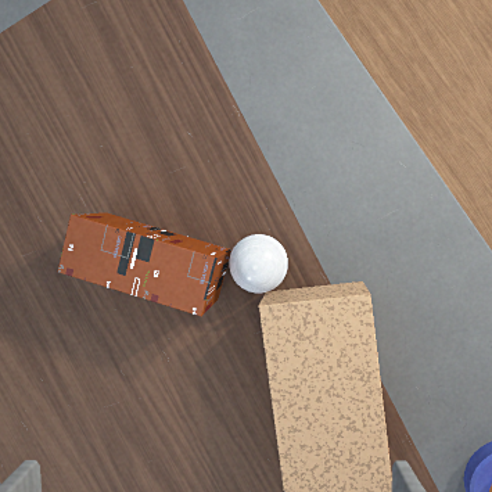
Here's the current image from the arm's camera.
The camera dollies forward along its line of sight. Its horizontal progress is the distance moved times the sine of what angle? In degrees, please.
10 deg

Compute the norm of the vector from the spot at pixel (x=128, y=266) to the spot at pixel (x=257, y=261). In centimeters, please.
12cm

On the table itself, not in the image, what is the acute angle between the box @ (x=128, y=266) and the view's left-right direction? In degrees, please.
16 deg

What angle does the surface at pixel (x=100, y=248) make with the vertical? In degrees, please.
90 deg

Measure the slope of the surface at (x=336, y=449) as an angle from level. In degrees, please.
0 deg

